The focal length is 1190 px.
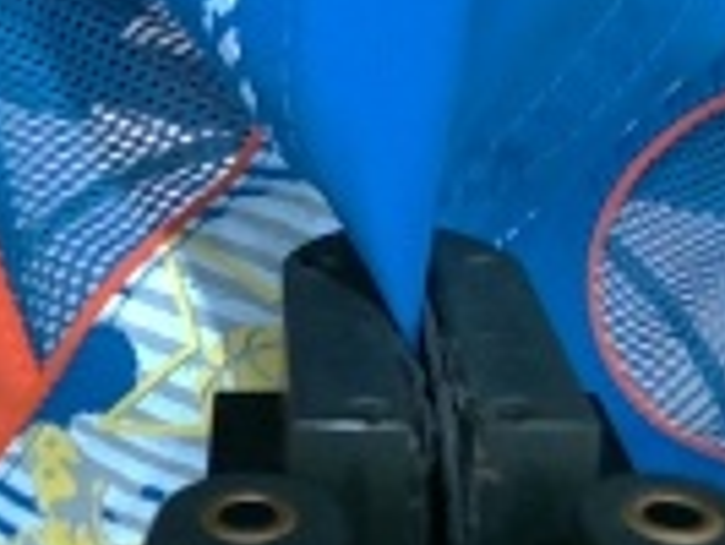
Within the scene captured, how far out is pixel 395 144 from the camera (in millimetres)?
95

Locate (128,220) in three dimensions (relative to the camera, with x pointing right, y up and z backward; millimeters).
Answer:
(-26, 6, -132)

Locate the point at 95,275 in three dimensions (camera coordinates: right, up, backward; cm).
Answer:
(-3.0, 0.0, -13.1)

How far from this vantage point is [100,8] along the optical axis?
13.5cm

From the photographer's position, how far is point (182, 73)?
0.13 m

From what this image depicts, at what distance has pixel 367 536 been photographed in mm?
81

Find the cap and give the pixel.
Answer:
[449,62]

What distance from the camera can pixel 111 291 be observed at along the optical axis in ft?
0.43

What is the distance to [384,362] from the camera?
88 millimetres

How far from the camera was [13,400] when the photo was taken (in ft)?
0.43

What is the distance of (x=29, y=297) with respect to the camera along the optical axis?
0.13 m
